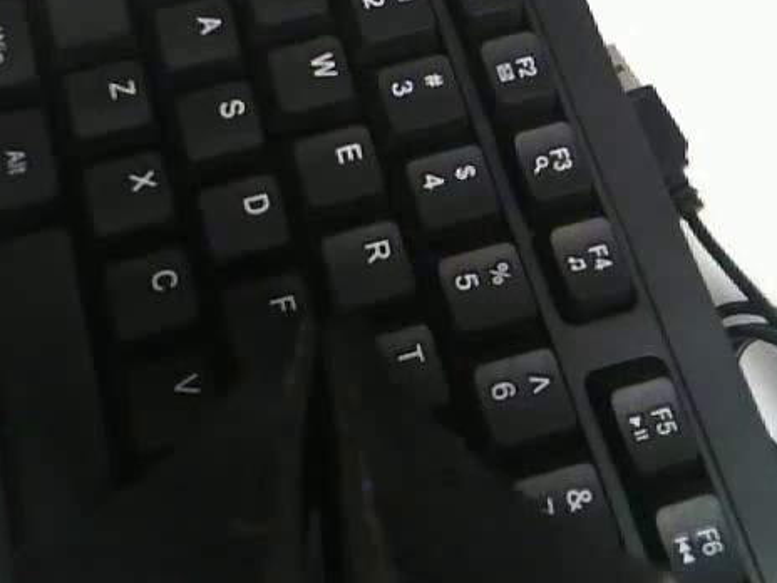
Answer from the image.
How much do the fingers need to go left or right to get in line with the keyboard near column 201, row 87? Left: 0.021 meters.
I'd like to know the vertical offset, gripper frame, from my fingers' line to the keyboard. Up: 0.037 meters.
